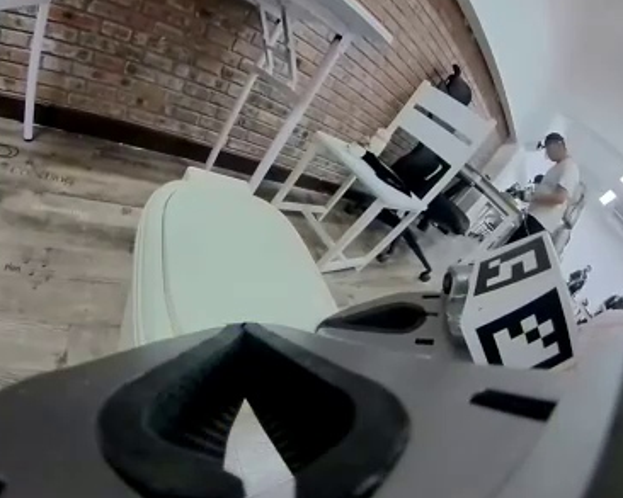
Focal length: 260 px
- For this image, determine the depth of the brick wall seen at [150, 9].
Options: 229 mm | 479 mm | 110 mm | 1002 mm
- 479 mm
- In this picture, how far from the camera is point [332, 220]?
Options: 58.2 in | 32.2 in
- 58.2 in
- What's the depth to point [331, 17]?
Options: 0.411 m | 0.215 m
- 0.411 m
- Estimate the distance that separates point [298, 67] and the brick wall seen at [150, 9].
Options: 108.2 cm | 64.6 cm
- 64.6 cm
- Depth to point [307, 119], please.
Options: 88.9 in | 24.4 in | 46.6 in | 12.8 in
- 46.6 in
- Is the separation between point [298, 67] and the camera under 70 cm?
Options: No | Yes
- No
